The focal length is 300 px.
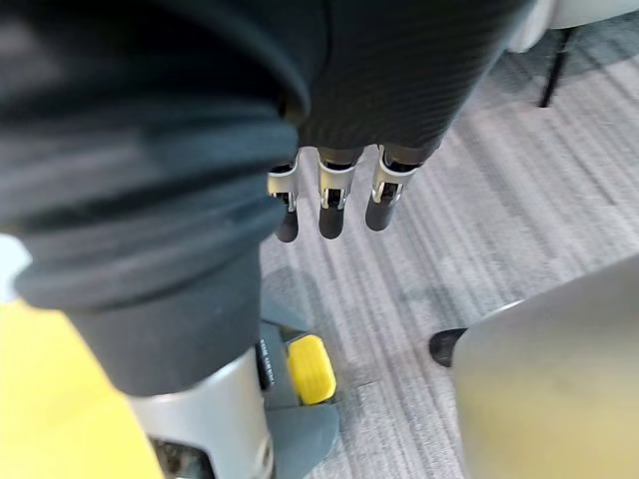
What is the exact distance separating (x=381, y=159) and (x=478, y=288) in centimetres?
52.1

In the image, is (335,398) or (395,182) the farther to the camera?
(335,398)

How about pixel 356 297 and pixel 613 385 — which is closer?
pixel 613 385

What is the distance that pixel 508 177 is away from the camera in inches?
23.48

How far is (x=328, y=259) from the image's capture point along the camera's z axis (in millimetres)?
670

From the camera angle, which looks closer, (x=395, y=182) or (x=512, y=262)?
(x=395, y=182)

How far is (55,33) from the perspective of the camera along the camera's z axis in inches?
1.43

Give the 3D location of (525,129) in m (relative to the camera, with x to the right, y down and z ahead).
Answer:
(0.434, -0.249, 0.614)

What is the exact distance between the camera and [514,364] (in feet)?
0.526

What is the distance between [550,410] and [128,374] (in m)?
0.174

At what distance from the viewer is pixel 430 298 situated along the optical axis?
1.878 ft

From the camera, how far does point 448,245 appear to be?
59.3cm

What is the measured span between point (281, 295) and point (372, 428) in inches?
12.32

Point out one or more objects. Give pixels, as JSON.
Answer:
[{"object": "yellow foot pedal", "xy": [312, 366]}]

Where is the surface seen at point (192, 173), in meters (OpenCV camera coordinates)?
(-0.019, -0.013, 0.048)

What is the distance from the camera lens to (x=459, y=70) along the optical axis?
0.199 feet

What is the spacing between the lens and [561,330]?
0.147 metres

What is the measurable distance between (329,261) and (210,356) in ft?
2.002
